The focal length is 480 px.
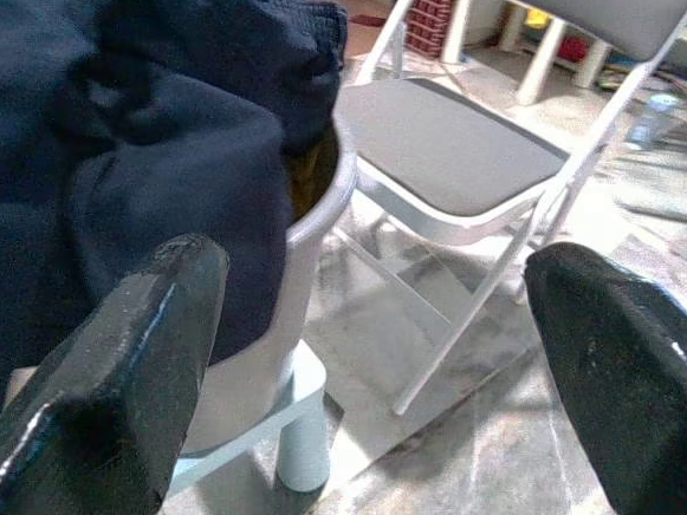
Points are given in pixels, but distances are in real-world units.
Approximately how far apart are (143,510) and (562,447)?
0.922 m

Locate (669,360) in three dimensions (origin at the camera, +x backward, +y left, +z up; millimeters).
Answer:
(-63, -42, -13)

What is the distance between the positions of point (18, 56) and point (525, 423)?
0.899 meters

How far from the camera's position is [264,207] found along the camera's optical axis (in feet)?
0.793

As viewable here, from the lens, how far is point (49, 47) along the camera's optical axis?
20.4 centimetres

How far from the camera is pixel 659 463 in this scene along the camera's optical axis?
65mm

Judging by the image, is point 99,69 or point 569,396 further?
point 99,69

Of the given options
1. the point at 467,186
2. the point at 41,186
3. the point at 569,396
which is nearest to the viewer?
the point at 569,396

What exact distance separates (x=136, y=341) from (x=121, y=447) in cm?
1.3

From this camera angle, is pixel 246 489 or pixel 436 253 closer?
pixel 246 489

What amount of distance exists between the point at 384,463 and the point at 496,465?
18.7 centimetres

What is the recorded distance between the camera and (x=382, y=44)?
87.2 cm

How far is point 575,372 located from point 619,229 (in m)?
1.403

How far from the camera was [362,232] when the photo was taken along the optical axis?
1.172 meters

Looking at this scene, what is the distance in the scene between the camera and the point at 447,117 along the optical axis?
2.647 ft

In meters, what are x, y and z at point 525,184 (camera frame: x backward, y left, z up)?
(-0.678, -0.256, 0.102)

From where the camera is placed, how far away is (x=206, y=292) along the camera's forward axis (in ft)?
0.298

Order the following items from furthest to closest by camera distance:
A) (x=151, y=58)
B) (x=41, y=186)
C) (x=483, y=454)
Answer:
(x=483, y=454) > (x=151, y=58) > (x=41, y=186)

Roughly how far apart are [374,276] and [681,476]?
3.291ft

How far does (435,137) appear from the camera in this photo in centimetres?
74.8

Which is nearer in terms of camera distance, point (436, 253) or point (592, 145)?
point (592, 145)

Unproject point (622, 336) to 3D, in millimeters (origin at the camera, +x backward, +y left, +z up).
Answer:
(-71, -41, -11)

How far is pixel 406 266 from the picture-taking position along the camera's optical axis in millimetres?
1112
